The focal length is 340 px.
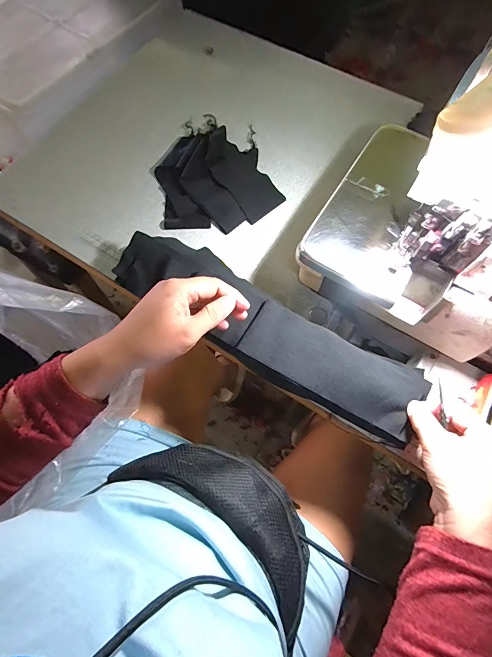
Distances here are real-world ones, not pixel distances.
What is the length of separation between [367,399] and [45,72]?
28.72 inches

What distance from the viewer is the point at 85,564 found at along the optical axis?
0.211 metres

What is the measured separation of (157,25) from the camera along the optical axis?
2.073 feet

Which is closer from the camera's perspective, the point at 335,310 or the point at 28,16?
the point at 335,310

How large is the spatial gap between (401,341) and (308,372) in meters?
0.167

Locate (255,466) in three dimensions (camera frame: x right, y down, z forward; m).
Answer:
(0.012, 0.169, 0.415)

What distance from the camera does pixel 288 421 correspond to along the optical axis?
1.064m

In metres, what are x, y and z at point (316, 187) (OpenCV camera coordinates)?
(0.105, -0.211, 0.506)

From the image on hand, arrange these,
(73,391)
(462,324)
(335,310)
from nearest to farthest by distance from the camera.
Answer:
(73,391) < (462,324) < (335,310)

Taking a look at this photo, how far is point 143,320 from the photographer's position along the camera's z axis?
0.286m

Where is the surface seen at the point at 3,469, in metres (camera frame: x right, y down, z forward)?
(-0.207, 0.120, 0.289)

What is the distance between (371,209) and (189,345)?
243mm

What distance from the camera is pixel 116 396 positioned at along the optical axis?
492 millimetres

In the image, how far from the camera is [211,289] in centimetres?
31.3

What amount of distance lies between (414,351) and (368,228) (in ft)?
0.609

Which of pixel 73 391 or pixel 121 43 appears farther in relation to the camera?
pixel 121 43

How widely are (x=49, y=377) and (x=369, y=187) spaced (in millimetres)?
370

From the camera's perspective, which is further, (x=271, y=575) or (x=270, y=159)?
(x=270, y=159)

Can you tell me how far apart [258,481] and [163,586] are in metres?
0.189

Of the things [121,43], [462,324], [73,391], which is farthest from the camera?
[121,43]

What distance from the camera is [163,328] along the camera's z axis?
0.283m

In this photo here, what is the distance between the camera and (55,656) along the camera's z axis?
16.7 cm

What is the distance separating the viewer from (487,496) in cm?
25.8
